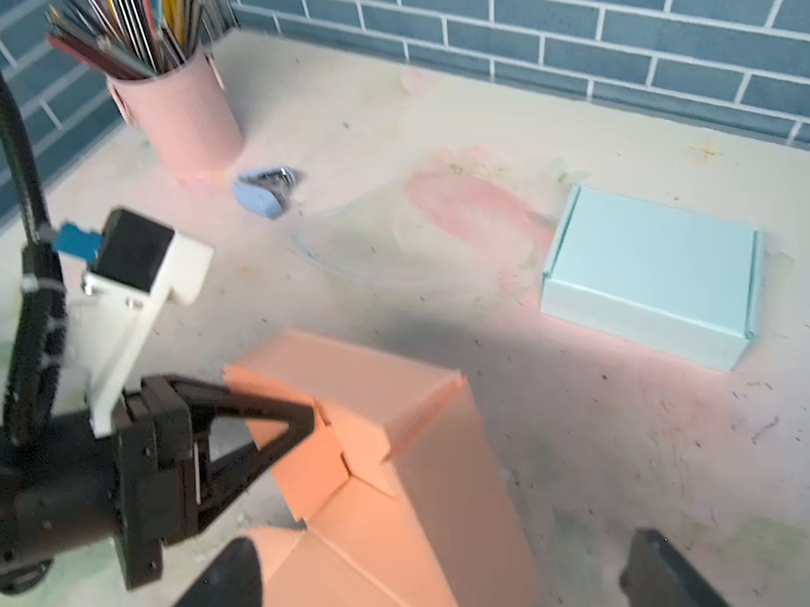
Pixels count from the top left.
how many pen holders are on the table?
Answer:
There is one pen holder on the table.
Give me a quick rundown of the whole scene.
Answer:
A black robot gripper on the left is at an open orange-peach box in the foreground of a stained whitish tabletop. A closed light blue box sits to the right, and a pink cup full of pens or pencils stands at the back left with a small blue and metal item near it. Behind the table is a blue brick-pattern wall with white lines.
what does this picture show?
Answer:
It shows a black robot gripper at an open peach-colored box on a stained pale table, with a light blue box and a pink cup of pens or pencils farther back.
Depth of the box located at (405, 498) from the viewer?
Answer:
17.4 centimetres
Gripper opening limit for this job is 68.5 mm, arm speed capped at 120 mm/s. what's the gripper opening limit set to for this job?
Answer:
The gripper opening limit is 68.5 mm.
